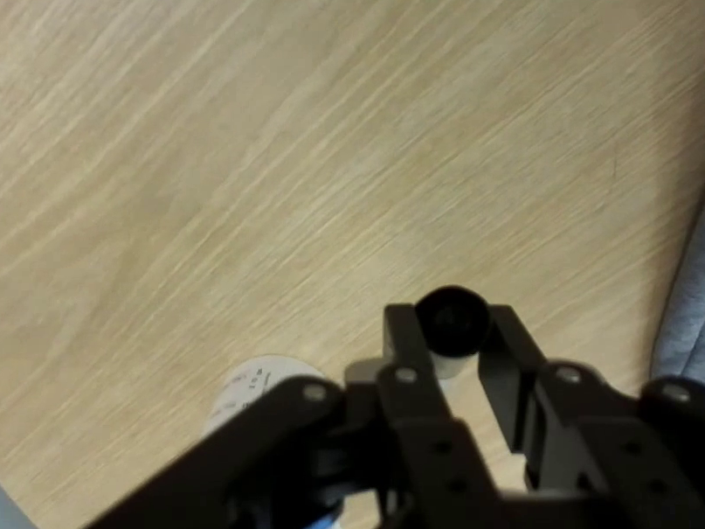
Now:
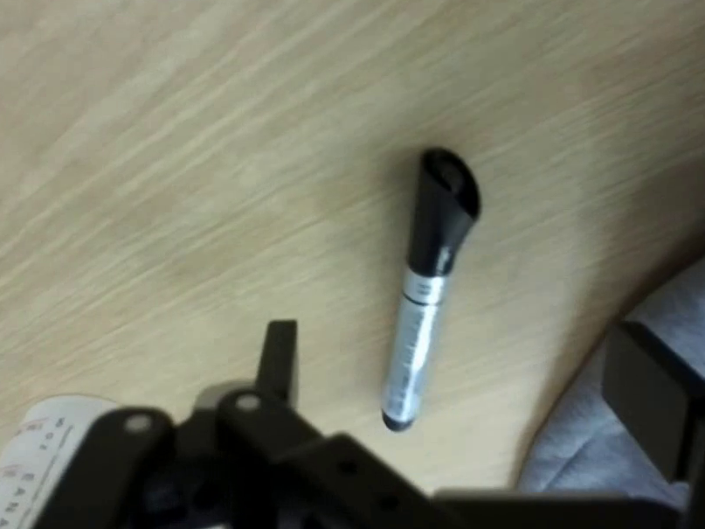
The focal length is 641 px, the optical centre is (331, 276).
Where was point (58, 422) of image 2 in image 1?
[258, 371]
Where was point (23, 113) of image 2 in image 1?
[250, 99]
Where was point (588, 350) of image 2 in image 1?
[685, 240]
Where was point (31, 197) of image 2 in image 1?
[249, 167]
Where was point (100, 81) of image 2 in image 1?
[304, 65]
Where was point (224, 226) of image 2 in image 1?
[388, 169]
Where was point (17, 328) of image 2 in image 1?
[225, 292]
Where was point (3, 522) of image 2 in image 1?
hidden
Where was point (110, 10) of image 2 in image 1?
[315, 12]
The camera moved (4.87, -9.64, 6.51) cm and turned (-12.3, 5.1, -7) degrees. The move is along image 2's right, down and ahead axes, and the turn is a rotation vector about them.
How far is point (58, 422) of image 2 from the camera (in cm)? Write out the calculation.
In image 1: (258, 371)
Lens distortion: small
Without the rotation = (258, 371) rotated by (12.3, -5.1, 7) degrees = (197, 220)
Shift in y = 220 - 422 = -202 px
Pixels from centre = 220 - 276 = -56 px
Depth = (focal length * move down - pixels from centre * move ahead) / shift = (641 * (-9.64) - (-56) * 6.51) / (-202) = (-6179.24 - (-364.56)) / (-202) = -5814.68 / (-202) = 28.8 cm
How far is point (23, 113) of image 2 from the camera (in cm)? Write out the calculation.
In image 1: (250, 99)
Lens distortion: small
Without the rotation = (250, 99) rotated by (12.3, -5.1, 7) degrees = (215, -78)
Shift in x = 215 - 23 = 192 px
Pixels from centre = 215 - 331 = -116 px
Depth = (focal length * move right - pixels from centre * move ahead) / shift = (641 * 4.87 - (-116) * 6.51) / 192 = (3121.67 - (-755.16)) / 192 = 3876.83 / 192 = 20.2 cm
